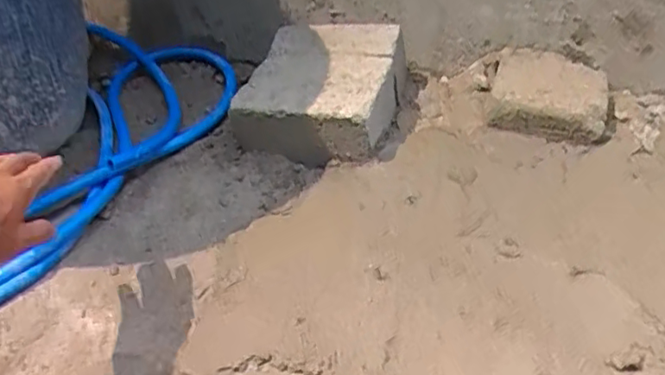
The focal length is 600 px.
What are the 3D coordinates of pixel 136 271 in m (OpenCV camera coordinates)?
(-0.252, 0.108, 0.773)

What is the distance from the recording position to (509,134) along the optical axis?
33.12 inches

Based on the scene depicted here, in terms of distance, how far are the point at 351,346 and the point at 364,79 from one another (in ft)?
1.215

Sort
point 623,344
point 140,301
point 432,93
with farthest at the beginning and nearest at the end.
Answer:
point 432,93 → point 140,301 → point 623,344

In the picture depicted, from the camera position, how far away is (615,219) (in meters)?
0.717

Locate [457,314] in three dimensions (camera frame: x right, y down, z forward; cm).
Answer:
(13.3, 13.6, 64.3)

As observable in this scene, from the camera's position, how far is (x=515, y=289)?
65.6cm

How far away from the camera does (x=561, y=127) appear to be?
80.9 cm

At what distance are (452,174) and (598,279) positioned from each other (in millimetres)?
224

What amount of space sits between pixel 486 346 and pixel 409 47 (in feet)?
1.659

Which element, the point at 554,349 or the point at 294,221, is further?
the point at 294,221

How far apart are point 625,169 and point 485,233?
218mm

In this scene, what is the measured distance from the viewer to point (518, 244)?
70.4 centimetres

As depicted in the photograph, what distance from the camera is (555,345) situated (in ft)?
1.972

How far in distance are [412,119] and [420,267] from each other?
27.4cm

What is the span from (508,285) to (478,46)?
408 mm

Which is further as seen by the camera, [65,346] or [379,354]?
[65,346]

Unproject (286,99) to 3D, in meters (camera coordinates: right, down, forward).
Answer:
(-0.064, -0.121, 0.831)

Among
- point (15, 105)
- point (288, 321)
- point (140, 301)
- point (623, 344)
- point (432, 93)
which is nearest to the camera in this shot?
point (623, 344)

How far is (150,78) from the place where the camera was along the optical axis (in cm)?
100.1

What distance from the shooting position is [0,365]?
0.689m

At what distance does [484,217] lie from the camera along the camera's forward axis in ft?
2.421
